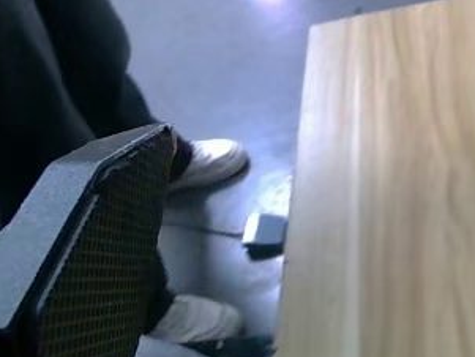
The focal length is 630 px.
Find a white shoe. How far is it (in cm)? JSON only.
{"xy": [198, 319], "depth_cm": 112.2}
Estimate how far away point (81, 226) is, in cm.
6.7
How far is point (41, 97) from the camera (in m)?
0.779
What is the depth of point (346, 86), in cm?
55.7
